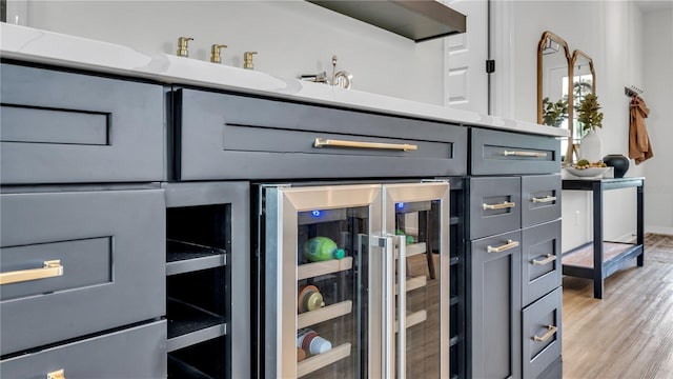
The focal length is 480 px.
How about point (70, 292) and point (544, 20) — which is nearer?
point (70, 292)

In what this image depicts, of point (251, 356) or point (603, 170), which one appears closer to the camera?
point (251, 356)

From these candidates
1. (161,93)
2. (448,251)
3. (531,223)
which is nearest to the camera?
(161,93)

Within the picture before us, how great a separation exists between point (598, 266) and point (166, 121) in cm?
333

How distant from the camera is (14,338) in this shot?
1.86 ft

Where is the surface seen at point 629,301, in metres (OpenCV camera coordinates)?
(1.92, 0.74, 3.17)

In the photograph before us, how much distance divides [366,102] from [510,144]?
746 mm

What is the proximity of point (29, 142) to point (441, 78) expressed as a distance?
7.22 feet

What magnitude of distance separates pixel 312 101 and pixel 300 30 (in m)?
0.92

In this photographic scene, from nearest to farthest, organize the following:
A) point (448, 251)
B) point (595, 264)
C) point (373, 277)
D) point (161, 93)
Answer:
point (161, 93) → point (373, 277) → point (448, 251) → point (595, 264)

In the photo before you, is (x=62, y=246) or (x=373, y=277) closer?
(x=62, y=246)

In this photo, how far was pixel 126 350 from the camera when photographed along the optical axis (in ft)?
2.18

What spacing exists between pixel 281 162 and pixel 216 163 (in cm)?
14

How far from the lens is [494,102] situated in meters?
3.17

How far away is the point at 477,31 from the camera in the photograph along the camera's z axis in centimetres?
322

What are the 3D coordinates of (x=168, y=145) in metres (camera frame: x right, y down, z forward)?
(-0.25, -0.07, 0.73)

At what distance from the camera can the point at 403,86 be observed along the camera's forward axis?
89.3 inches

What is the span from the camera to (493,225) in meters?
1.45

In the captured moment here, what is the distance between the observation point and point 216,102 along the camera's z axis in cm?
77

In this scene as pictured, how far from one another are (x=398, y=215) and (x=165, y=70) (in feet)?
2.02

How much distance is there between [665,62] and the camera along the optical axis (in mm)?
6562

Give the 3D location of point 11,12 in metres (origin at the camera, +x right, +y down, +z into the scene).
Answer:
(-0.70, -0.38, 1.04)

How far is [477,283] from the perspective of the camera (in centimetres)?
139
